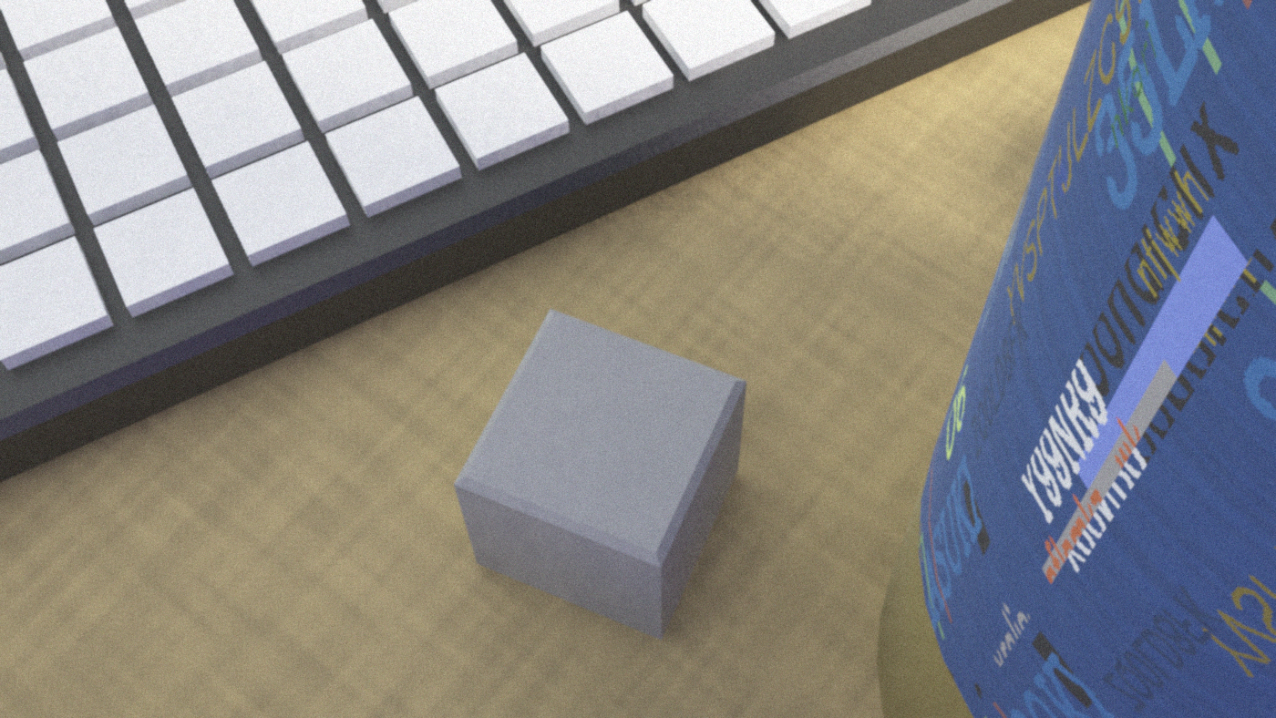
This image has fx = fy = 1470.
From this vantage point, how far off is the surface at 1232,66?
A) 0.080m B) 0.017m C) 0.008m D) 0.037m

A

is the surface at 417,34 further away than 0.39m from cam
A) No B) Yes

A

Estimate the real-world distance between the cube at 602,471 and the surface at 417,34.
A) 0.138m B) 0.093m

B

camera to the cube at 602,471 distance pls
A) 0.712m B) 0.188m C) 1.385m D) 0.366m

B

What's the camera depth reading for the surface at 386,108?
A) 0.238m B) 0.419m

A

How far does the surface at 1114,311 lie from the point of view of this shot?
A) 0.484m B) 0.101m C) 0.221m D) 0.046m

B

